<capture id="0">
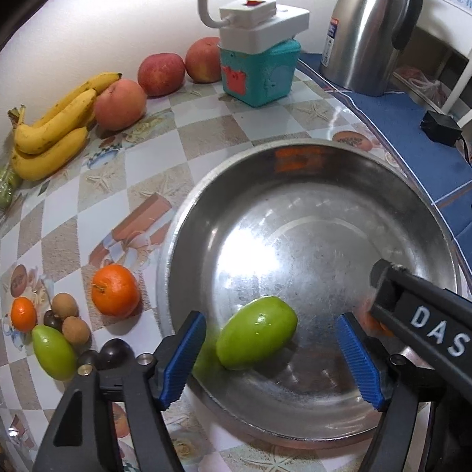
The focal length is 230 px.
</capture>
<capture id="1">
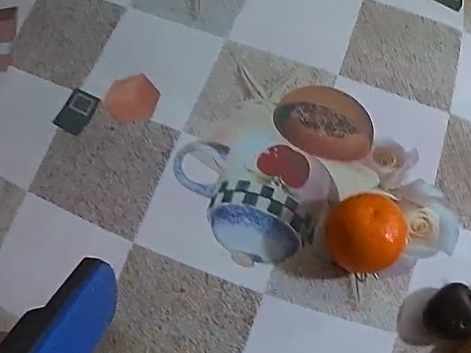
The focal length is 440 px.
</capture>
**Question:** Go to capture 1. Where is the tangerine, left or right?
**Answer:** right

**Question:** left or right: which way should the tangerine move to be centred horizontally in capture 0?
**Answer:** right

